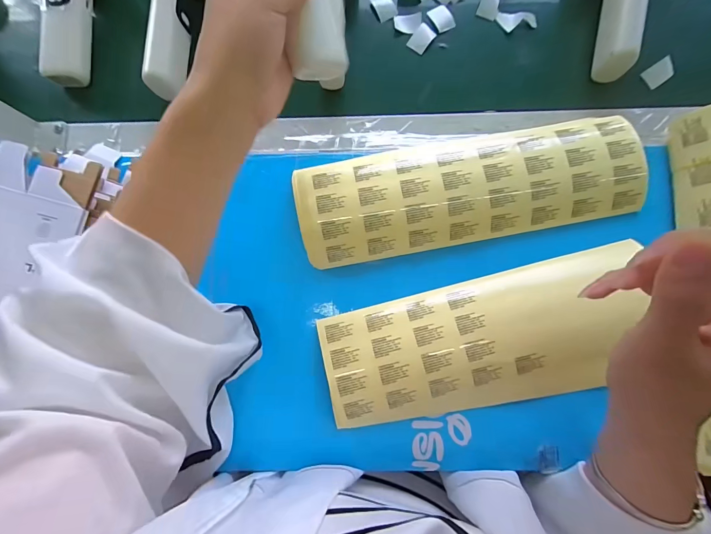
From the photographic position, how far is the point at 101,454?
0.181 m

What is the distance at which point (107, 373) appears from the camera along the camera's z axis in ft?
0.665

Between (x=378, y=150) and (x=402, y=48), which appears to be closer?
(x=378, y=150)

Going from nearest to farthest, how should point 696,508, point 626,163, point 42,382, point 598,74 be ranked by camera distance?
point 42,382 < point 696,508 < point 626,163 < point 598,74

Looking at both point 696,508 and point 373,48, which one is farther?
point 373,48

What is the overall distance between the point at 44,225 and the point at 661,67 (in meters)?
0.612

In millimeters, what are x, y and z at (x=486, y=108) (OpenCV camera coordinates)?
(141, -170, 359)

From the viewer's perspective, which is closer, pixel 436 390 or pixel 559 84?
pixel 436 390

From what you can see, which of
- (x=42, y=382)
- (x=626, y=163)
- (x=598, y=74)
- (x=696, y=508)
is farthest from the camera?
(x=598, y=74)

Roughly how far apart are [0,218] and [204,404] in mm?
249

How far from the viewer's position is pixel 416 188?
0.295 metres

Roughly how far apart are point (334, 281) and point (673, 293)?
0.250 meters

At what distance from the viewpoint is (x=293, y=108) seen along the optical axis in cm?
36.3

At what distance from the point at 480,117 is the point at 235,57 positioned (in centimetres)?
26.0

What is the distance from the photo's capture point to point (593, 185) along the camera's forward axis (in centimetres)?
30.0

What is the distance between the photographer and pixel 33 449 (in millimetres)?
165

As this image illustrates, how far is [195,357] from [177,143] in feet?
0.466

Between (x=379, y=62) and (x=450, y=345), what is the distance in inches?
12.54

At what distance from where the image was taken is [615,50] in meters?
0.313

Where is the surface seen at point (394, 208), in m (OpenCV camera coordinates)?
(0.034, -0.052, 0.294)

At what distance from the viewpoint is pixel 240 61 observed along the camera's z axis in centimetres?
19.0

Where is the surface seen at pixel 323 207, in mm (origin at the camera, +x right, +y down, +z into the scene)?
(-28, -52, 294)

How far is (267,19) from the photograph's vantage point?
7.33 inches
